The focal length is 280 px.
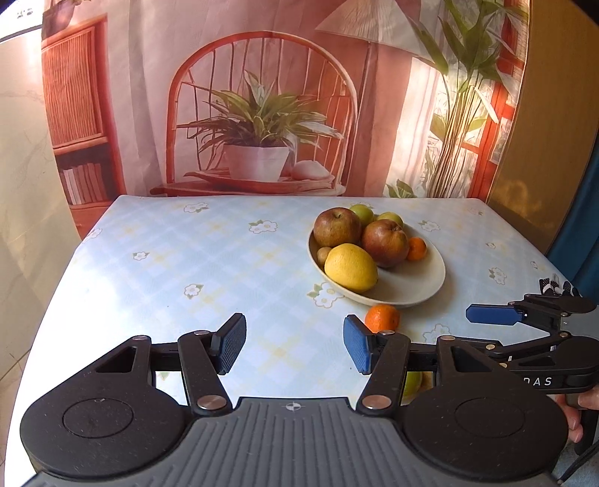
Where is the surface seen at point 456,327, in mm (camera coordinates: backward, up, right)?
(-297, -92, 202)

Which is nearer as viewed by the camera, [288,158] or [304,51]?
[304,51]

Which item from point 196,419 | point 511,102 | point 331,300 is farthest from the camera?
point 511,102

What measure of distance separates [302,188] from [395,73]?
348mm

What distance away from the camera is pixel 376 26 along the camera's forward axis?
41.5 cm

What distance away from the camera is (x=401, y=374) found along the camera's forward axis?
0.071 meters

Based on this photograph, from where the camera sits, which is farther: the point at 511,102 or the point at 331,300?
the point at 511,102

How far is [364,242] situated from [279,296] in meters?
0.133

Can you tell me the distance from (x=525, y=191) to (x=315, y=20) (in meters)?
0.769

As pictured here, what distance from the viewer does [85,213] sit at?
0.576 meters

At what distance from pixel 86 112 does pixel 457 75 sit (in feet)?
2.825

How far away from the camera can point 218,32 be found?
394 millimetres

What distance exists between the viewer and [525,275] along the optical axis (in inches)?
15.02

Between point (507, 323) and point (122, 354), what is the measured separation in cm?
28.6

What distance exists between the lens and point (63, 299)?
0.909 feet

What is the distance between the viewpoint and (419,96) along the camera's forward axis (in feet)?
1.733

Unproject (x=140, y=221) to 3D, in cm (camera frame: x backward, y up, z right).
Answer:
(-42.8, 5.4, -26.2)

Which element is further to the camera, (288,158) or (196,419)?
(288,158)

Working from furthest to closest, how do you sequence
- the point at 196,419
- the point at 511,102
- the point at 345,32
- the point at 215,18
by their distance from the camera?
1. the point at 511,102
2. the point at 345,32
3. the point at 215,18
4. the point at 196,419

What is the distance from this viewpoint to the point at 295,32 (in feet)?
1.358

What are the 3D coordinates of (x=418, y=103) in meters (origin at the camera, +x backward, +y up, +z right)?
(-0.540, 0.350, 0.292)

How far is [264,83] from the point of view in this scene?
1.572ft

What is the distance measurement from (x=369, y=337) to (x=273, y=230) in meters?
0.335
